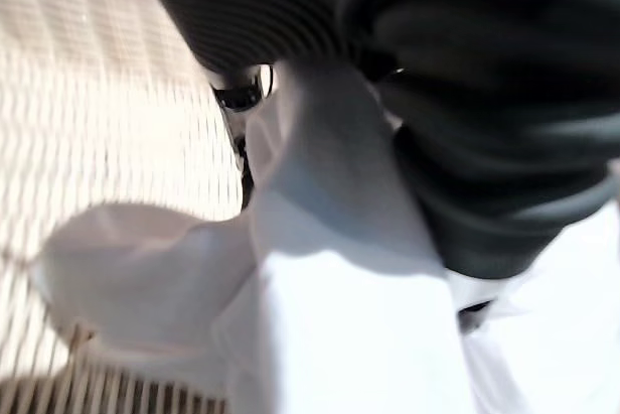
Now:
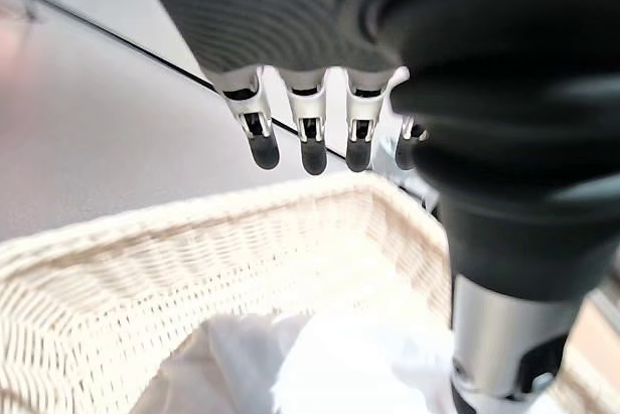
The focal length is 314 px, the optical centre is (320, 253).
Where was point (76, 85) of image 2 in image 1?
out of view
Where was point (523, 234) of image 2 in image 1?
on the gripper
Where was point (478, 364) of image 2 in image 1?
moved
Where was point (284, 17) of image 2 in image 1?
moved
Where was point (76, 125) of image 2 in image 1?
out of view
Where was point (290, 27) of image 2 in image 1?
moved
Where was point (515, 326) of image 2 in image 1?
moved
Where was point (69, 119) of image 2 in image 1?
out of view
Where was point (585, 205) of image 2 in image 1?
on the gripper
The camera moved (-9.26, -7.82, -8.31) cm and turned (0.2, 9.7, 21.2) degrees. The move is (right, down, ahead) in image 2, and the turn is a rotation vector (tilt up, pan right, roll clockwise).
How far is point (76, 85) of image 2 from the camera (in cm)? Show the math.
In image 1: out of view, so can't triangulate
Depth ≈ 37.2 cm
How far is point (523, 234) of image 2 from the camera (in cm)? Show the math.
In image 1: it moves with the camera, so can't triangulate
Depth ≈ 5.4 cm
